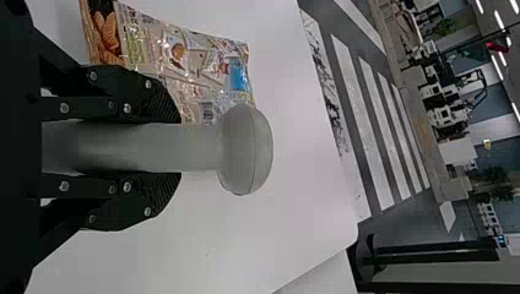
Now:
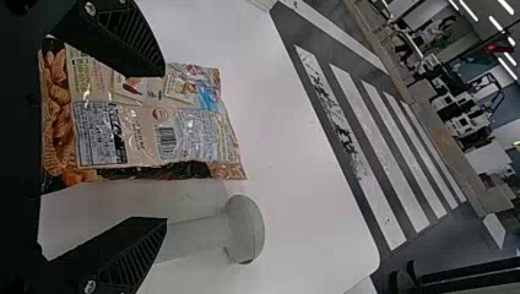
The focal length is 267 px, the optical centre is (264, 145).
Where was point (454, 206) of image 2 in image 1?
[418, 190]
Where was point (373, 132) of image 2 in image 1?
[360, 112]
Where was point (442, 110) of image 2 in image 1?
[427, 99]
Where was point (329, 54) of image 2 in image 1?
[332, 24]
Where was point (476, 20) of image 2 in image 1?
[481, 12]
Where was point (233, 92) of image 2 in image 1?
[253, 65]
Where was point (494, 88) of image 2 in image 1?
[480, 85]
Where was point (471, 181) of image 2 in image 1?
[438, 170]
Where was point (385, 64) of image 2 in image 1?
[384, 43]
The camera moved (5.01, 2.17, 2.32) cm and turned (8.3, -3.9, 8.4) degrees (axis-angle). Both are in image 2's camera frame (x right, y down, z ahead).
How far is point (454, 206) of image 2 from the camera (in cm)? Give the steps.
Same point in image 1: (418, 190)
Lens distortion: small
Corrected for the turn = (418, 190) rotated by (-8.3, 3.9, -8.4) degrees = (457, 207)
Parallax in x = 457 - 454 = 3 px, too small to triangulate
Estimated depth: about 418.8 cm
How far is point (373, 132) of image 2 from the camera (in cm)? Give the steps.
Same point in image 1: (360, 112)
Lens distortion: small
Corrected for the turn = (360, 112) rotated by (-8.3, 3.9, -8.4) degrees = (377, 135)
Parallax in x = 377 - 373 = 4 px, too small to triangulate
Estimated depth: about 328.9 cm
